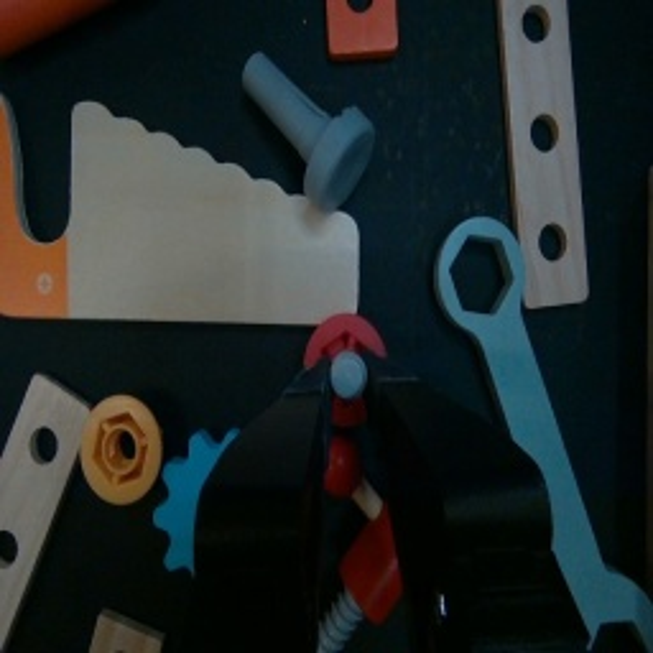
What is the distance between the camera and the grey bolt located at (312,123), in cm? 15.6 centimeters
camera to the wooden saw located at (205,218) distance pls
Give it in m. 0.175 meters
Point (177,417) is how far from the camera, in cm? 17.4 centimeters
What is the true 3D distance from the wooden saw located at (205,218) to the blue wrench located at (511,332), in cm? 14.0 centimeters
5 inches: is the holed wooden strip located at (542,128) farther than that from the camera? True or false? true
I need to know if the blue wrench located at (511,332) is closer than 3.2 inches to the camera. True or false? false
